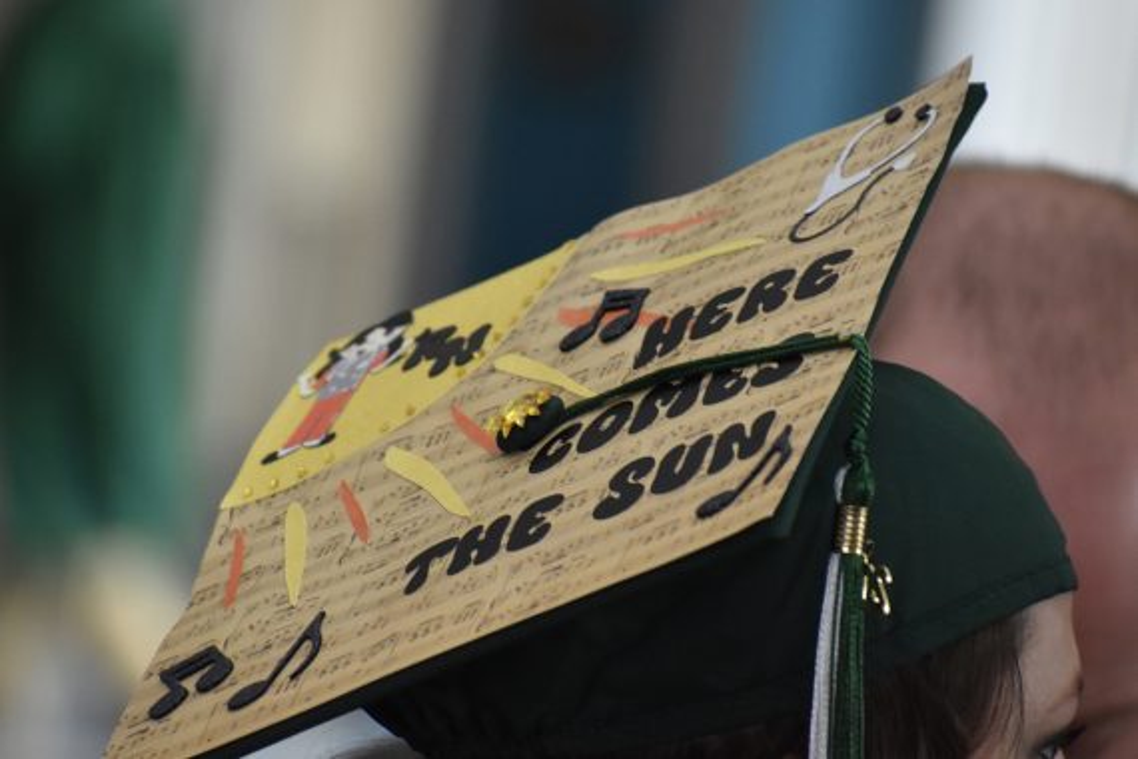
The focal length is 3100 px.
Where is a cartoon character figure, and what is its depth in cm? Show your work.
Position in the image: (342, 382)
Endpoints: (272, 462), (404, 312)
Size in the image = √((404 - 272)² + (462 - 312)²) = 200 px
Real size ≈ 7.3 cm
Distance = focal length · real size / size in the image = 3100 · 7.3 / 200 = 113.2 cm
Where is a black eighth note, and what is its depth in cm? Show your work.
Position in the image: (735, 492)
Endpoints: (699, 518), (793, 428)
Size in the image = √((793 - 699)² + (518 - 428)²) = 130 px
Real size ≈ 3.8 cm
Distance = focal length · real size / size in the image = 3100 · 3.8 / 130 = 90.6 cm
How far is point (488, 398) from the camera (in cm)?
104.4
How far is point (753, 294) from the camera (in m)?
1.00
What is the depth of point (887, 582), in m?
0.96
